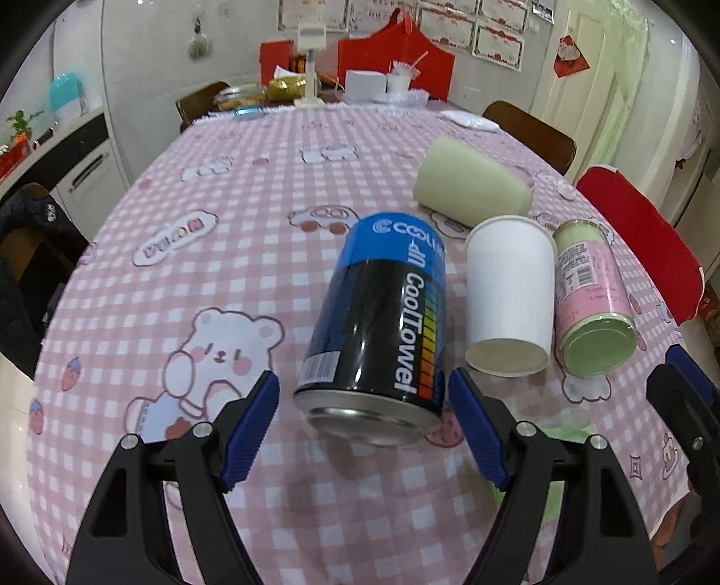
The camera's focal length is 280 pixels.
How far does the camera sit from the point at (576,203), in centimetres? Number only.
37.3
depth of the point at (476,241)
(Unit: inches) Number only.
6.9
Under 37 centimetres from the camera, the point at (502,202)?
Yep.
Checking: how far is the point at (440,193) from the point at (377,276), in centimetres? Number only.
15.4
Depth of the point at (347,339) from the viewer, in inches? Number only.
4.0
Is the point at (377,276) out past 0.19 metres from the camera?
Nope.
